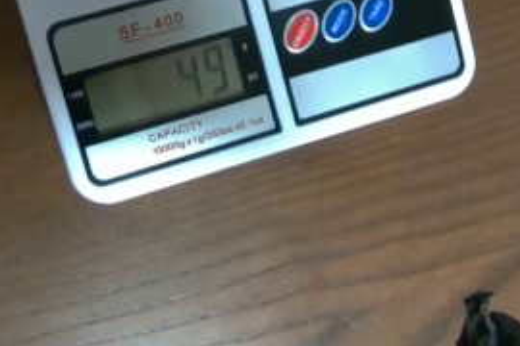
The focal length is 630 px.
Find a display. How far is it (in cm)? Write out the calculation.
Position in the image: (158, 87)
Endpoints: (92, 106), (238, 65)
Apparent size = √((238 − 92)² + (106 − 65)²) = 152 px
Actual size ≈ 5.1 cm
Depth = focal length × actual size ÷ apparent size = 630 × 5.1 ÷ 152 = 21.1 cm
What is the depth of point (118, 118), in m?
0.205
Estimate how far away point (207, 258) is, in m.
0.222
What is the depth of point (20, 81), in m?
0.219
